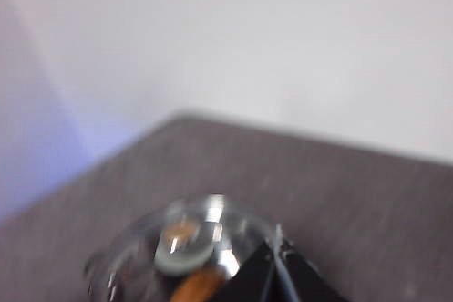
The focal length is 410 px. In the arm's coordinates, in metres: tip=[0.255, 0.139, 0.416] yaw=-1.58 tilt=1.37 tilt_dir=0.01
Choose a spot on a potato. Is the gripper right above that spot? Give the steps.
Potato: at (194, 293)
Where the gripper would land: below the picture
Error right in the picture ≈ -0.119 m
Error up in the picture ≈ 0.243 m
Picture right, in the arm's axes = (cos(yaw), sin(yaw)) = (cos(-1.58), sin(-1.58)) = (-0.009, -1.000)
Picture up, in the arm's axes = (-sin(yaw), cos(yaw)) = (1.000, -0.009)
Move = error right × picture right + error up × picture up = -0.119 × (-0.009, -1.000) + 0.243 × (1.000, -0.009) = (0.244, 0.117) m
Target = tip + move = (0.255, 0.139) + (0.244, 0.117) = (0.499, 0.256) m
Distance to move = √(0.244² + 0.117²) = 0.271 m
Lined up (within 0.02 m)? 0.271 ≥ 0.02, so no
